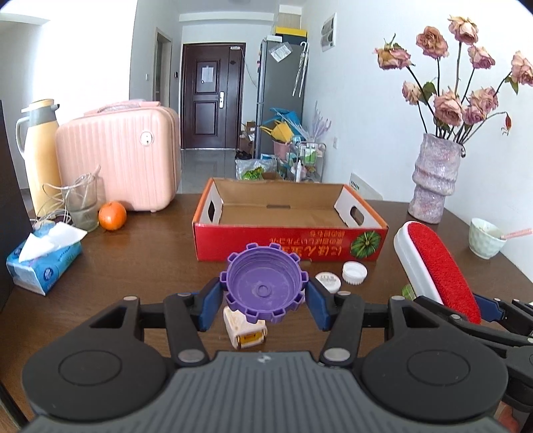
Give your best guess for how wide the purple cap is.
The true width of the purple cap is 46 mm.
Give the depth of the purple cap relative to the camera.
Along the camera's viewing axis, the purple cap is 153 mm out.
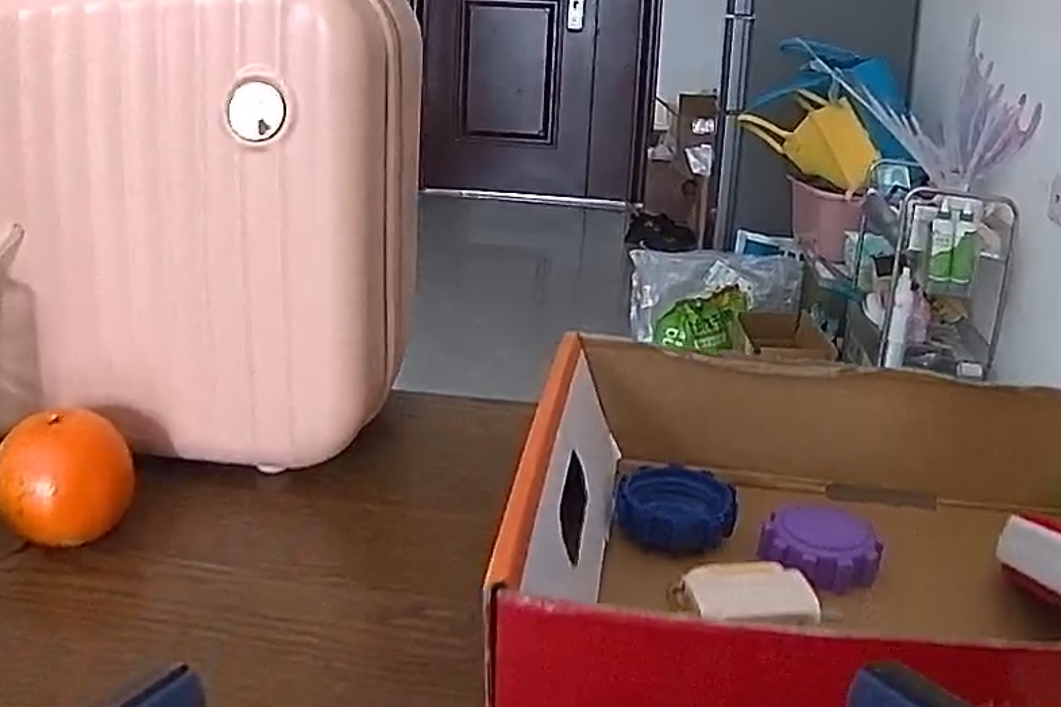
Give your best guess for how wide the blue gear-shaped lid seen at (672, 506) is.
The true width of the blue gear-shaped lid seen at (672, 506) is 53 mm.
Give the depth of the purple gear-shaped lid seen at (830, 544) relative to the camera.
Along the camera's viewing axis, the purple gear-shaped lid seen at (830, 544) is 407 mm out.
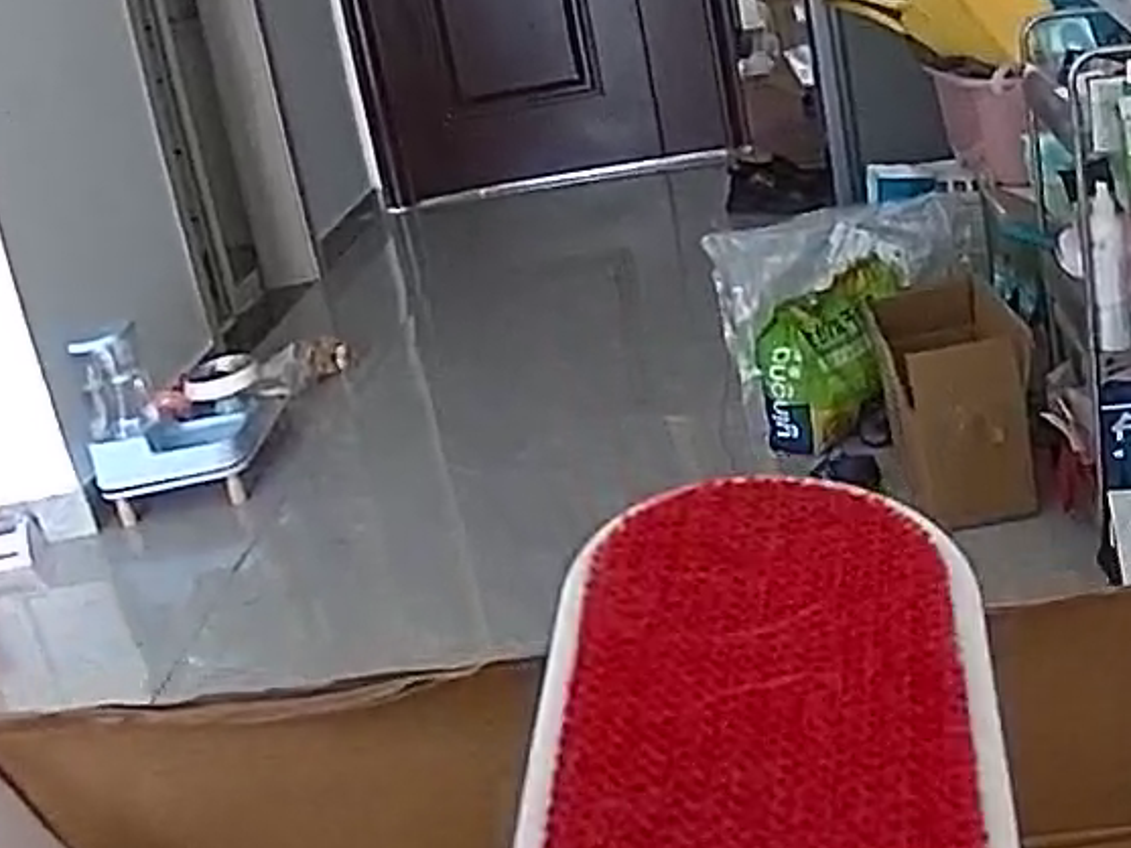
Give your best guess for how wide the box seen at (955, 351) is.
The true width of the box seen at (955, 351) is 203 mm.
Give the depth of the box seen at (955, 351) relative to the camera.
Along the camera's viewing axis, the box seen at (955, 351) is 2025 mm out.
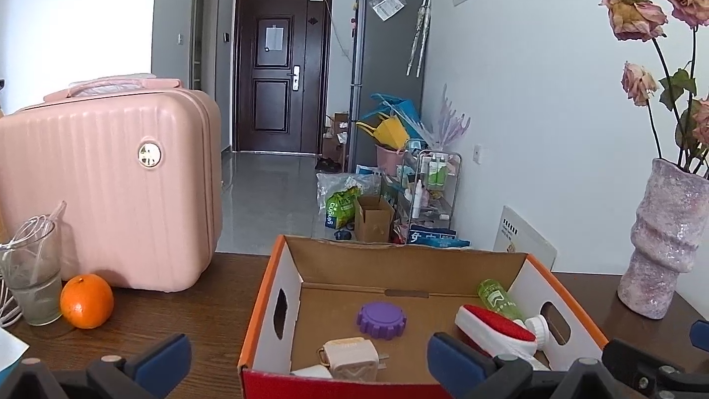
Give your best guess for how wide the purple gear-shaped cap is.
The true width of the purple gear-shaped cap is 53 mm.
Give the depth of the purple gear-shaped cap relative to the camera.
Along the camera's viewing axis, the purple gear-shaped cap is 381 mm out.
